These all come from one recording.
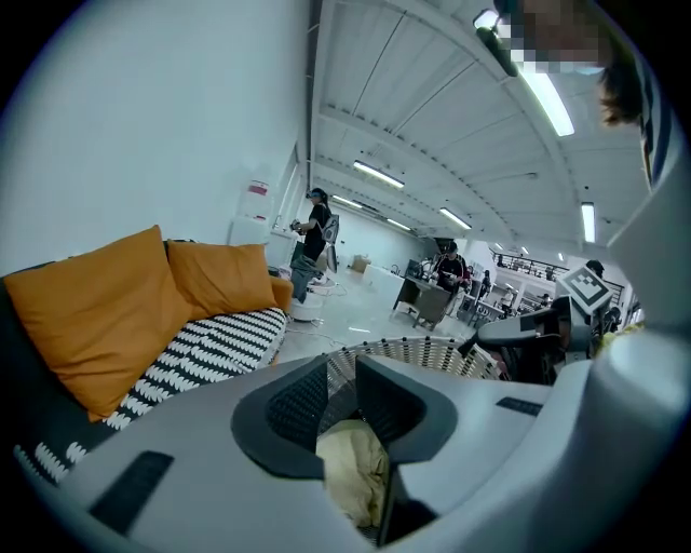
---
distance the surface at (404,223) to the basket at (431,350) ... 18.1 ft
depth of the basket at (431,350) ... 0.8 ft
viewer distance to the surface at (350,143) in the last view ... 8.8 ft
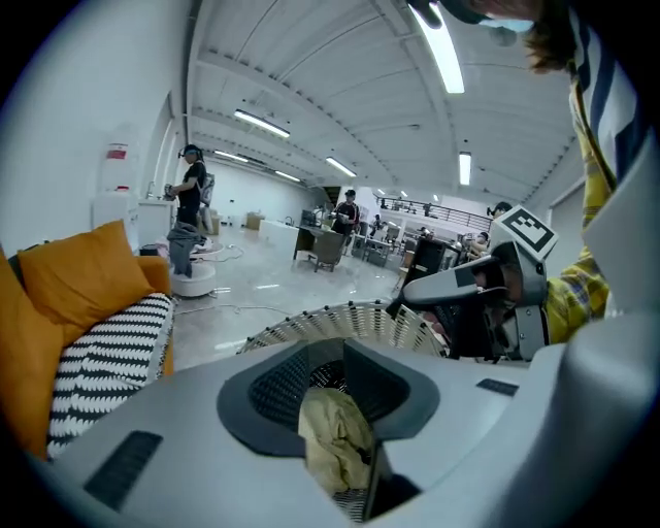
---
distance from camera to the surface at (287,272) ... 7.6 ft
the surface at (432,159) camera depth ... 8.2 ft
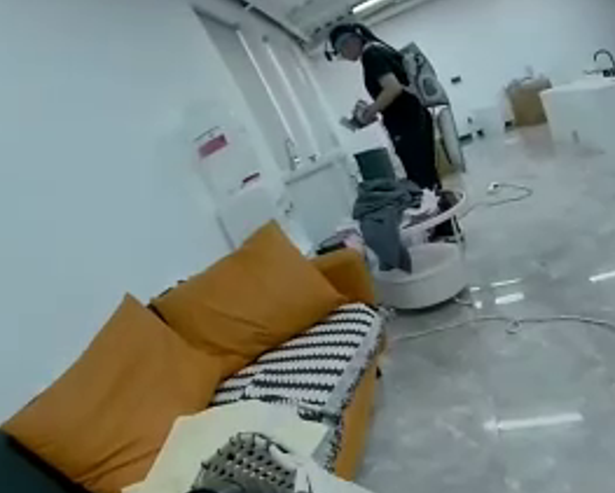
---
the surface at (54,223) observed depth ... 2.9 ft
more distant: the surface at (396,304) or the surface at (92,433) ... the surface at (396,304)
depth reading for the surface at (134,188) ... 4.2 ft
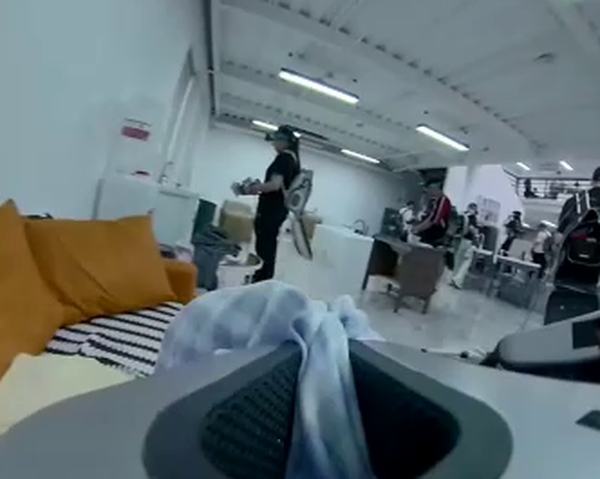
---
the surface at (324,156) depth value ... 17.4 ft
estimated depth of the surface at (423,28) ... 6.8 ft
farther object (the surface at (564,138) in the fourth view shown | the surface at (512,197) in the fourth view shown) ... the surface at (512,197) in the fourth view shown
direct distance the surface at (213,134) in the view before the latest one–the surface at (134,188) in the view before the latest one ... 1.7 ft
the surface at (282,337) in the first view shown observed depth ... 2.4 ft
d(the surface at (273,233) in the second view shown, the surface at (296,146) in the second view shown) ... 8.5 ft
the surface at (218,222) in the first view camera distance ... 3.2 ft
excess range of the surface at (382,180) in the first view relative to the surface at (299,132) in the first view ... 5.7 ft
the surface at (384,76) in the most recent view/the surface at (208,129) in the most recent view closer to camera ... the surface at (384,76) in the most recent view
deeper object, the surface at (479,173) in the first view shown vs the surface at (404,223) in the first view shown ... the surface at (404,223) in the first view shown
